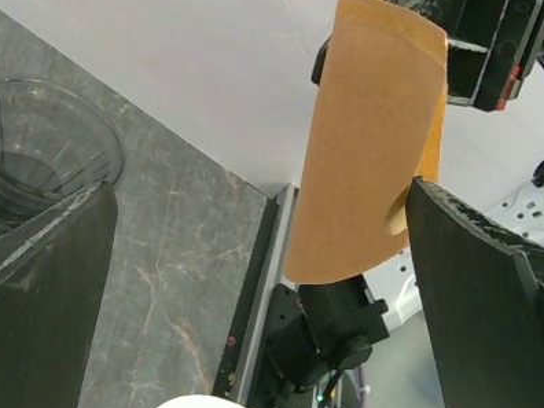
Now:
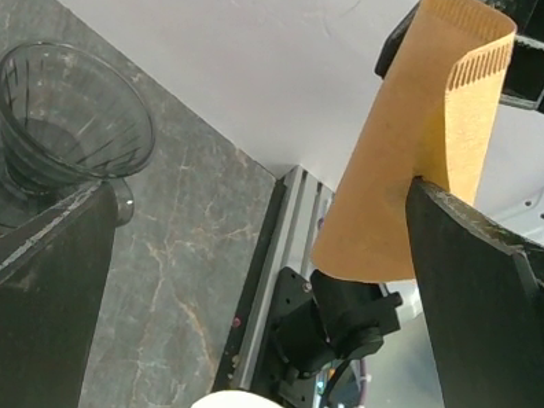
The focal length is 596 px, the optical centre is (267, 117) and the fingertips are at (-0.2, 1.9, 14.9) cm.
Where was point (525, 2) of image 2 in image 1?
[451, 7]
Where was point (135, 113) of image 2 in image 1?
[105, 140]
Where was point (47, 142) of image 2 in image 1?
[23, 174]
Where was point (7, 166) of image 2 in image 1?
out of view
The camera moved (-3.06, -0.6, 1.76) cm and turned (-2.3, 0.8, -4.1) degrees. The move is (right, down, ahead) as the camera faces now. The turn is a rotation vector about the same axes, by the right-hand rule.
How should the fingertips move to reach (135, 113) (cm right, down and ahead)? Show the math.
In image 1: (105, 140)
Lens distortion: small
Corrected for the turn = (105, 140) rotated by (2.3, -0.8, 4.1) degrees = (96, 104)
Shift in x = 96 - 135 = -39 px
Pixels from centre = 96 - 267 = -171 px
Depth = (focal length × move right - pixels from centre × move ahead) / shift = (596 × (-3.06) - (-171) × 1.76) / (-39) = (-1823.76 - (-300.96)) / (-39) = -1522.8 / (-39) = 39.0 cm
Right of the camera = (x - centre x) × depth / focal length = (135 - 267) × 39.0 / 596 = -8.6 cm
Down from the camera = (y - centre y) × depth / focal length = (113 - 117) × 39.0 / 596 = -0.3 cm
Offset = (right, down, depth) - fingertips = (-8.6, -0.3, 39.0) - (-0.2, 1.9, 14.9) = (-8.4, -2.2, 24.1) cm
Would closing now pinch that exact spot? no
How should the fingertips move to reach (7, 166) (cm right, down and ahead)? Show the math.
In image 1: out of view, so can't triangulate
Depth by eye ≈ 35.7 cm
Right of the camera = (x - centre x) × depth / focal length = (7 - 267) × 35.7 / 596 = -15.6 cm
Down from the camera = (y - centre y) × depth / focal length = (166 - 117) × 35.7 / 596 = 2.9 cm
Offset = (right, down, depth) - fingertips = (-15.6, 2.9, 35.7) - (-0.2, 1.9, 14.9) = (-15.4, 1.0, 20.8) cm
Would closing now pinch that exact spot? no
